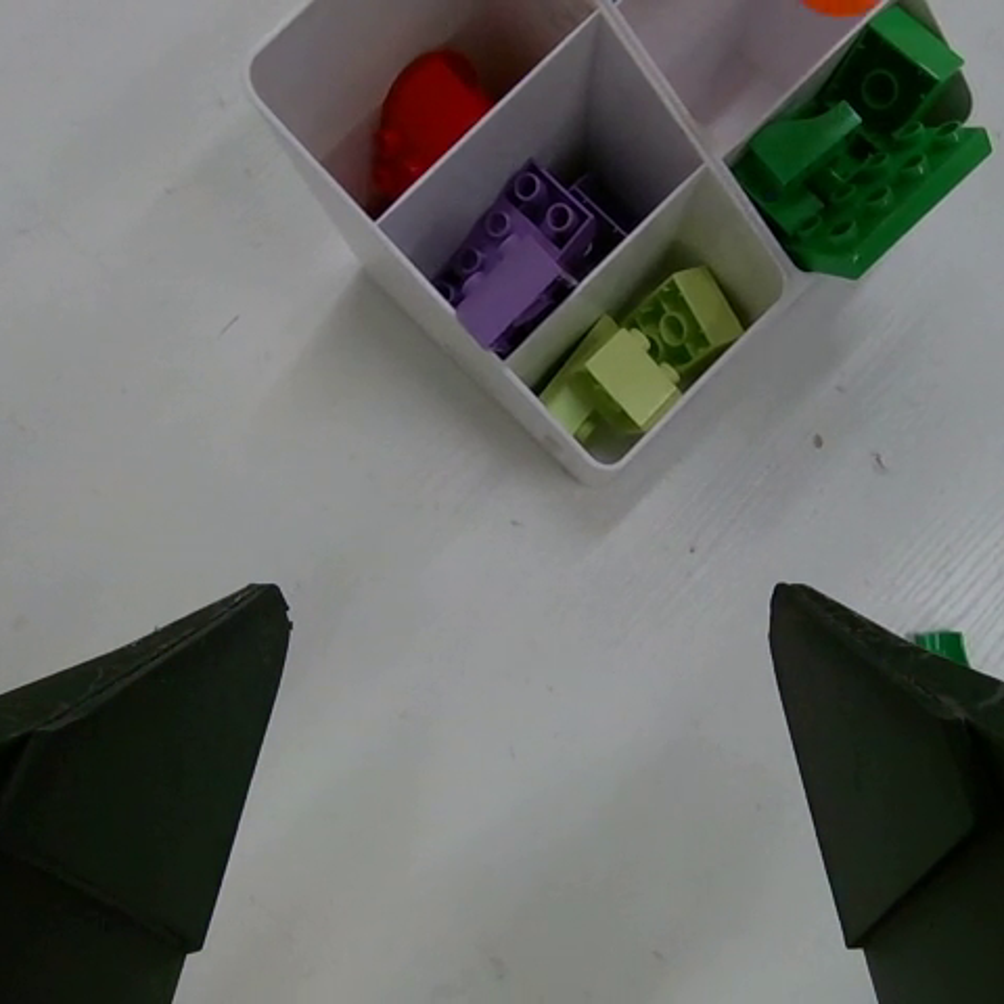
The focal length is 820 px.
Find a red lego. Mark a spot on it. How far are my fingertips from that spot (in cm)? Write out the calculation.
Where the fingertips would meet: pixel (522, 603), depth ≈ 14.9 cm
Red lego: pixel (438, 103), depth ≈ 26.5 cm
Forward = object depth − fingertip depth = 26.5 − 14.9 = 11.6 cm
Right of the fingertips ≈ -3.2 cm
Down from the fingertips ≈ -15.0 cm
Total distance = √(forward² + right² + down²) = √(11.6² + (-3.2)² + (-15.0)²) = 19.2 cm
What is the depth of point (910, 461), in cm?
34.5
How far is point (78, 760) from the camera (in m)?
0.087
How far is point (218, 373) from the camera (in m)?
0.342
